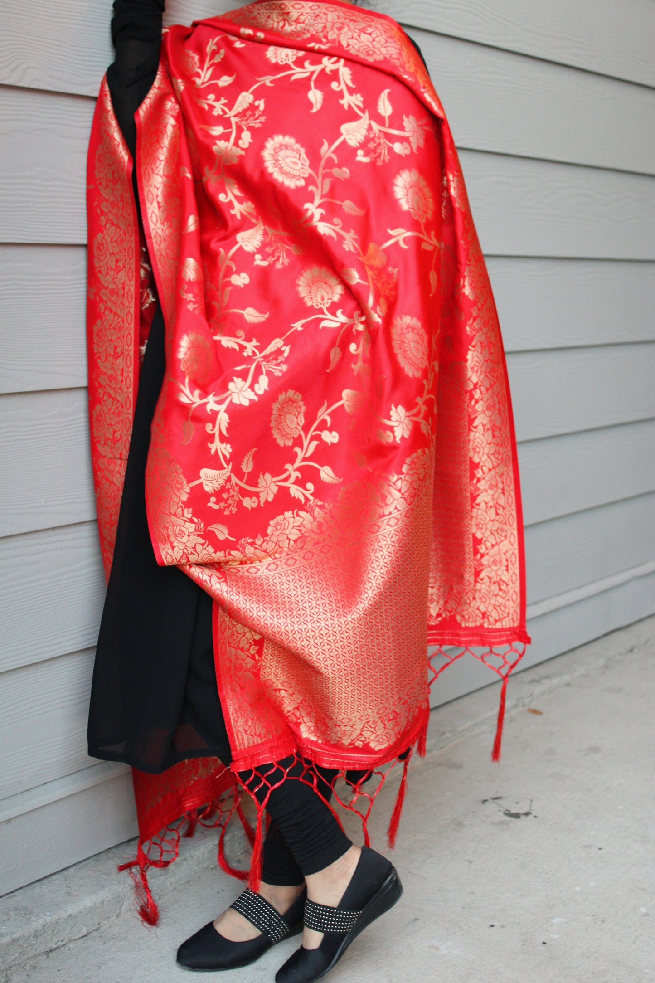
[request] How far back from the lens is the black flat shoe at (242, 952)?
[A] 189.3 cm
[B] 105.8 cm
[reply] A
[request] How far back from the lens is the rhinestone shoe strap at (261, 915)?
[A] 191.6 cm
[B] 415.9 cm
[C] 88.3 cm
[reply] A
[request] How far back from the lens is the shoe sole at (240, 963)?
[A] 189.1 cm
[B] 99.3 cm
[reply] A
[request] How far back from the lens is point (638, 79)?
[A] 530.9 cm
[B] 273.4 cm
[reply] B
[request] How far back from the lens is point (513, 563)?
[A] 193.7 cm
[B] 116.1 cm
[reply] A
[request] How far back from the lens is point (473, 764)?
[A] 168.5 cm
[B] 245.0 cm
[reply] B
